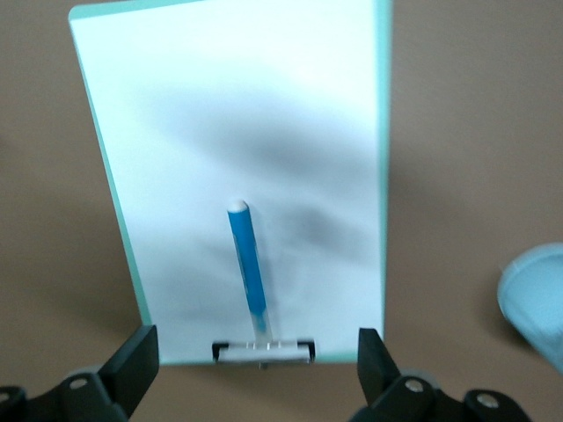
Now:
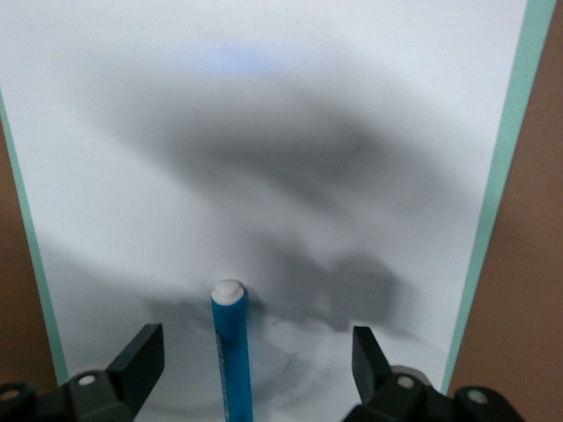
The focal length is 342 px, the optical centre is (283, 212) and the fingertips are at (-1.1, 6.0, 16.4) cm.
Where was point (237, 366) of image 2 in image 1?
[249, 255]
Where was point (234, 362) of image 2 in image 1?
[247, 253]
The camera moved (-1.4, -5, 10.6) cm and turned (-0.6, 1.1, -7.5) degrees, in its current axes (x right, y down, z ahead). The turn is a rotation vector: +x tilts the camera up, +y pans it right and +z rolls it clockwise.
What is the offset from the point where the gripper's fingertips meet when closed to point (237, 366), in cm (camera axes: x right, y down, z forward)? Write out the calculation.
In image 1: (249, 255)
Lens distortion: small
Without the rotation = (249, 255) rotated by (0.6, -1.1, 7.5) degrees = (237, 246)
Shift in y = 246 - 366 = -120 px
Pixels from centre = 246 - 212 = 34 px
Depth = (focal length * move down - pixels from centre * move ahead) / shift = (342 * (-5) - 34 * 10.6) / (-120) = (-1710 - 360.4) / (-120) = -2070.4 / (-120) = 17.3 cm
Right of the camera = (x - centre x) * depth / focal length = (237 - 283) * 17.3 / 342 = -2.3 cm
Down from the camera = (y - centre y) * depth / focal length = (366 - 212) * 17.3 / 342 = 7.8 cm
From the fingertips = (right, down, depth) - fingertips = (-2.3, 7.8, 17.3) - (-1.1, 6.0, 16.4) = (-1.2, 1.8, 0.9) cm
Between the fingers? no
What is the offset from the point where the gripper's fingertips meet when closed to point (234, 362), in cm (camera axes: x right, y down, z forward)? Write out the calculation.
In image 1: (247, 253)
Lens distortion: small
Without the rotation = (247, 253) rotated by (0.6, -1.1, 7.5) degrees = (236, 244)
Shift in y = 244 - 362 = -118 px
Pixels from centre = 244 - 212 = 32 px
Depth = (focal length * move down - pixels from centre * move ahead) / shift = (342 * (-5) - 32 * 10.6) / (-118) = (-1710 - 339.2) / (-118) = -2049.2 / (-118) = 17.4 cm
Right of the camera = (x - centre x) * depth / focal length = (234 - 283) * 17.4 / 342 = -2.5 cm
Down from the camera = (y - centre y) * depth / focal length = (362 - 212) * 17.4 / 342 = 7.6 cm
From the fingertips = (right, down, depth) - fingertips = (-2.5, 7.6, 17.4) - (-1.1, 6.0, 16.4) = (-1.4, 1.6, 1.0) cm
Between the fingers? no
